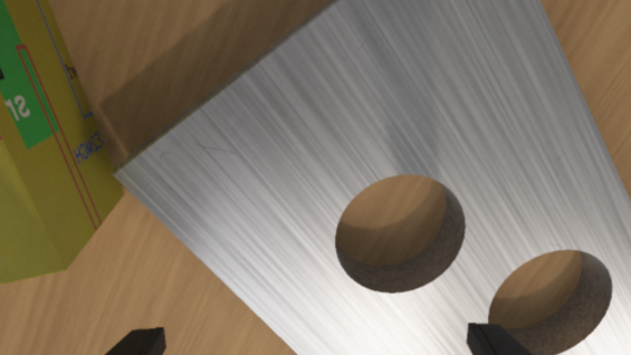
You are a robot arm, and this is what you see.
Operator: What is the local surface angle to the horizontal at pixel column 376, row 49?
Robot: ~0 deg.
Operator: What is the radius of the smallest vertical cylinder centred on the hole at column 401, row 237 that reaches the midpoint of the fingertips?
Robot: ~3.1 cm.
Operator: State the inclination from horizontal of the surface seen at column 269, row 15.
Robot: ~0 deg.
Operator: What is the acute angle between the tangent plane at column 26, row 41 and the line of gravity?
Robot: ~0 deg.
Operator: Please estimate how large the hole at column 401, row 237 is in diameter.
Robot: ~4.0 cm.
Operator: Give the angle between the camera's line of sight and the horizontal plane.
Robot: ~68 deg.
